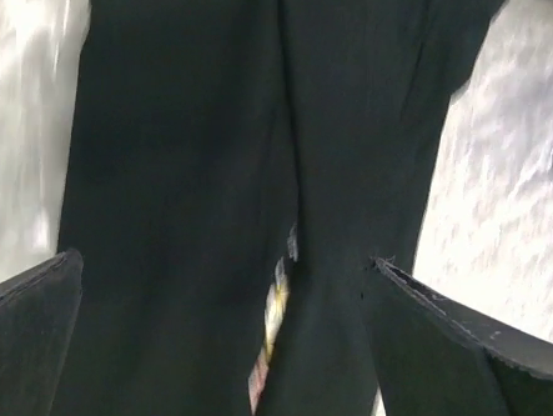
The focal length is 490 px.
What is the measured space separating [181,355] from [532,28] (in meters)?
0.37

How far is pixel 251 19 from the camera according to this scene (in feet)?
0.86

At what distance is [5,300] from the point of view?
0.324 feet

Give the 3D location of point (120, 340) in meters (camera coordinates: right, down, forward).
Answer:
(-0.083, 0.070, 0.253)

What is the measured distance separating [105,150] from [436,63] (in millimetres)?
233

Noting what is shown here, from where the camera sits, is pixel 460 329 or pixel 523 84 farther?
pixel 523 84

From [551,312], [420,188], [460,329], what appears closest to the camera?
[460,329]

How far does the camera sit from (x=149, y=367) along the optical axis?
265 mm

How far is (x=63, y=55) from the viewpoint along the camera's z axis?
0.22m

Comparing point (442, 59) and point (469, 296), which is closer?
point (442, 59)

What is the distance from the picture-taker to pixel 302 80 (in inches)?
11.04

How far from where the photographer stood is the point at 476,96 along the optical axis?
14.98 inches

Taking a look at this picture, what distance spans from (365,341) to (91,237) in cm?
21.3

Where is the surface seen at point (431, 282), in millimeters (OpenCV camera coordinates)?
(121, 59, 395)

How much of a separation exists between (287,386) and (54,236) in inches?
7.13

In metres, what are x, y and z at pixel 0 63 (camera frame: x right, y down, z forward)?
(-0.121, -0.064, 0.205)

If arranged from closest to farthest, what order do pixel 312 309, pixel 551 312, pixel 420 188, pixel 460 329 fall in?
1. pixel 460 329
2. pixel 312 309
3. pixel 420 188
4. pixel 551 312

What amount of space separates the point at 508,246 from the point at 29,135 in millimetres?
395

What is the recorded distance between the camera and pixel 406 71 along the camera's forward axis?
0.33m

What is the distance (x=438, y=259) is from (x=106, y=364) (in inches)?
10.35

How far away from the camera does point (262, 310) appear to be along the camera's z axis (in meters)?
0.30

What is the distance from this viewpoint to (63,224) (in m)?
0.23
